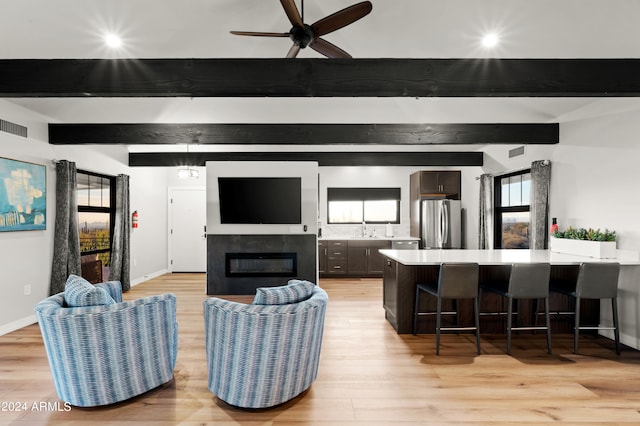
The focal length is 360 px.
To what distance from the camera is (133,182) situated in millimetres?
6938

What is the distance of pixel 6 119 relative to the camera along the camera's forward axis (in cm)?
408

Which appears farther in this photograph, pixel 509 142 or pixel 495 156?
pixel 495 156

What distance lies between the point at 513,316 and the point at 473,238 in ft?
11.2

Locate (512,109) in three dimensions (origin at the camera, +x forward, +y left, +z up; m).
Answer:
(4.44, -2.40, 1.29)

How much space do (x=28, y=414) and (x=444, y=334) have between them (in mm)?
3750

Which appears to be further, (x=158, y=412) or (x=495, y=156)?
(x=495, y=156)

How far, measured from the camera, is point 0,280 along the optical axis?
405 cm

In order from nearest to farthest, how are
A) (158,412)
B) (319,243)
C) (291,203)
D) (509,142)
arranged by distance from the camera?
1. (158,412)
2. (509,142)
3. (291,203)
4. (319,243)

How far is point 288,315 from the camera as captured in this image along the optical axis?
2.38 m

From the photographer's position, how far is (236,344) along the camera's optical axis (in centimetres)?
240

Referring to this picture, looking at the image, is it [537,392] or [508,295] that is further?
[508,295]

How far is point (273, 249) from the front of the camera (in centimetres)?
624

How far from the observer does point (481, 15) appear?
2.51 m

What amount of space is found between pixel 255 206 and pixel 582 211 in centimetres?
470

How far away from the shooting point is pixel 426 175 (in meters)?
7.55

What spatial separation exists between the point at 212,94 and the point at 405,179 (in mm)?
6093

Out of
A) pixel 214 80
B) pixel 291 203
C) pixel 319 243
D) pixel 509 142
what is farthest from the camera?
pixel 319 243

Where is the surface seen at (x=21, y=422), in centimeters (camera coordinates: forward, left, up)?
(234, 196, -138)

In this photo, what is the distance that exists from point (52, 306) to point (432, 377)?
9.59 feet

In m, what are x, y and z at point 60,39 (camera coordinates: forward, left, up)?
(2.76, 2.01, 1.35)

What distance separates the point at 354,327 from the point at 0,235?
165 inches

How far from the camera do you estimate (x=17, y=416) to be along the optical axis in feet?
7.91
